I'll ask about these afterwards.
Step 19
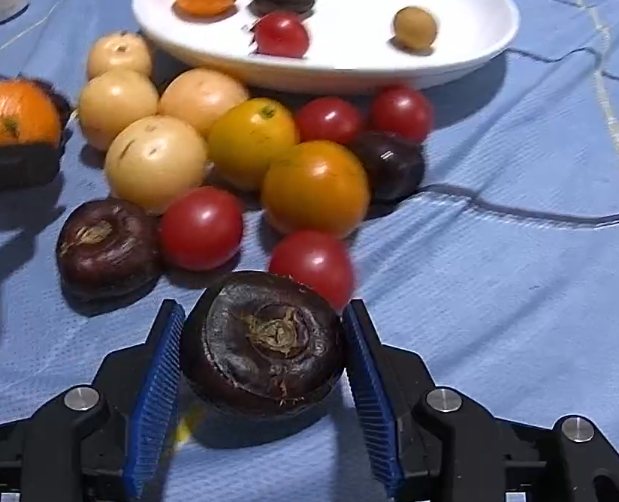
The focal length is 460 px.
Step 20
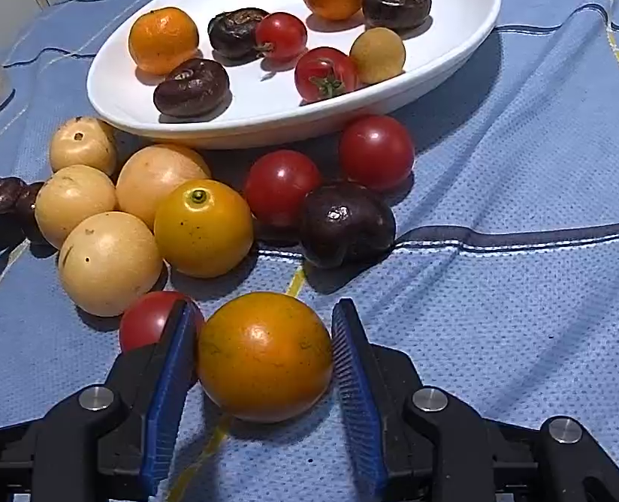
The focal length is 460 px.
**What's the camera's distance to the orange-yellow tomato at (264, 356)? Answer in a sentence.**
In camera coordinates, the orange-yellow tomato at (264, 356) has a depth of 11.3 cm.

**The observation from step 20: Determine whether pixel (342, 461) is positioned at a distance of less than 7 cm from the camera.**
no

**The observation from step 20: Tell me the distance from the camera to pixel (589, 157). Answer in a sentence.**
The depth at pixel (589, 157) is 16.8 cm.

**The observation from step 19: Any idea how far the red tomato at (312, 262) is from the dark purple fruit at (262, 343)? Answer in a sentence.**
The vector from the red tomato at (312, 262) to the dark purple fruit at (262, 343) has a length of 3.9 cm.

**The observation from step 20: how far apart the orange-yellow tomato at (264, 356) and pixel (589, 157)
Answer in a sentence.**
A straight line from the orange-yellow tomato at (264, 356) to pixel (589, 157) would be 15.5 cm long.

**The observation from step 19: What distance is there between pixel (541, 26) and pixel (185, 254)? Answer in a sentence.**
Between pixel (541, 26) and pixel (185, 254), the distance is 33.6 cm.

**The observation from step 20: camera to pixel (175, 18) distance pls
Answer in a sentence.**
Pixel (175, 18) is at a depth of 25.2 cm.

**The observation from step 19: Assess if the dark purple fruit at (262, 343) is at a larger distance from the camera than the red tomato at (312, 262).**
no

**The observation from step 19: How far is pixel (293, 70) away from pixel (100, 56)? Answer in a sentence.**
Pixel (293, 70) and pixel (100, 56) sit about 11.2 cm from each other.

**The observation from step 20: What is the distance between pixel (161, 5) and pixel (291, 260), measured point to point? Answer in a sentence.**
Pixel (291, 260) lies at a distance from pixel (161, 5) of about 25.7 cm.

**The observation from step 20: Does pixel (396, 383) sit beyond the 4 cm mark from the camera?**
yes

